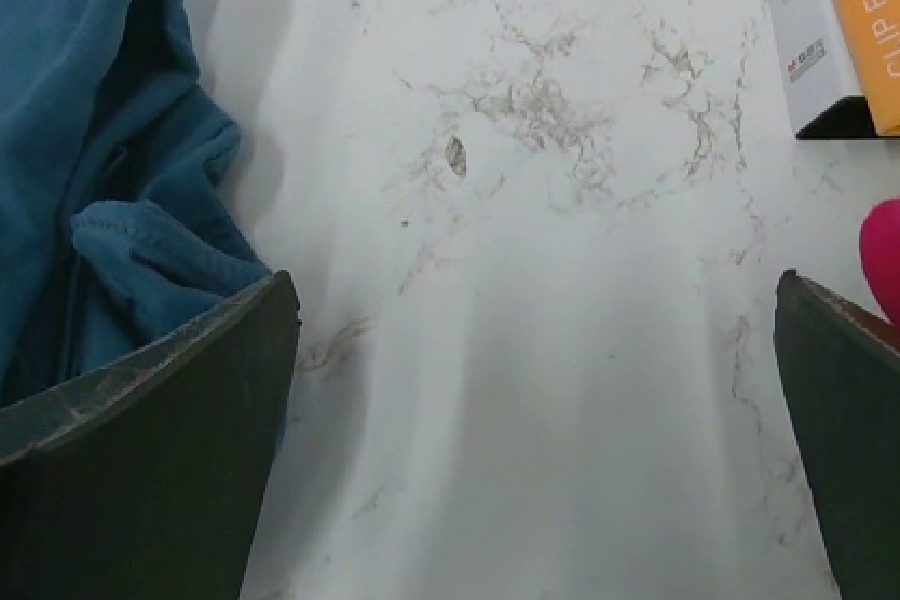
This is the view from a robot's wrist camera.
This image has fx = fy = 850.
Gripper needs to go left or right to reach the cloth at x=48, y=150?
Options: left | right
left

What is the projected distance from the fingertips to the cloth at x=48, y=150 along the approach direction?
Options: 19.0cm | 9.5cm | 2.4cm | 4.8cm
4.8cm

